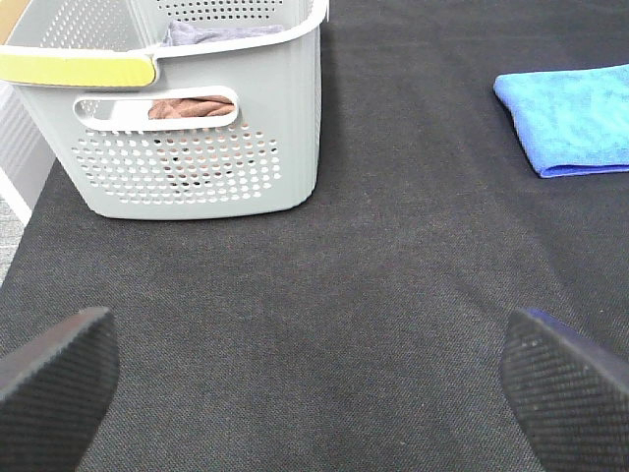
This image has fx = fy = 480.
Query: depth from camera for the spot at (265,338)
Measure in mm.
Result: That's 363 millimeters.
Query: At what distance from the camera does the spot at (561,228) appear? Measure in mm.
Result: Depth: 413 millimeters.
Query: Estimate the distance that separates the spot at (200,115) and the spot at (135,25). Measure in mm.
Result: Best guess: 240 millimeters.
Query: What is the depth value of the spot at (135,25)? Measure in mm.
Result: Approximately 575 millimeters.
